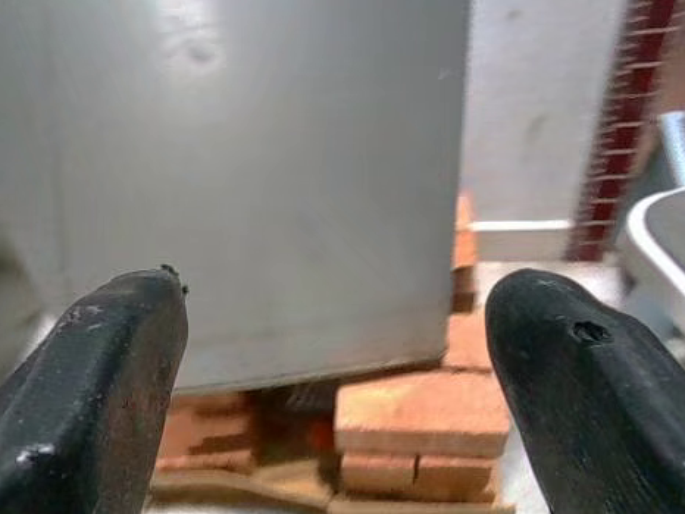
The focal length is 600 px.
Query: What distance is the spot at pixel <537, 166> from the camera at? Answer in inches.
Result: 41.4 in from the camera.
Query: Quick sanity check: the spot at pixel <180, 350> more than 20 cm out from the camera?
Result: No
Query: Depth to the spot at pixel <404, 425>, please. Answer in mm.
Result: The camera is 731 mm from the spot at pixel <404, 425>.
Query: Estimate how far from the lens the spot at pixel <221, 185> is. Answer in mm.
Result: Its depth is about 554 mm.
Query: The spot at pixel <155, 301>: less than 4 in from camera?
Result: Yes
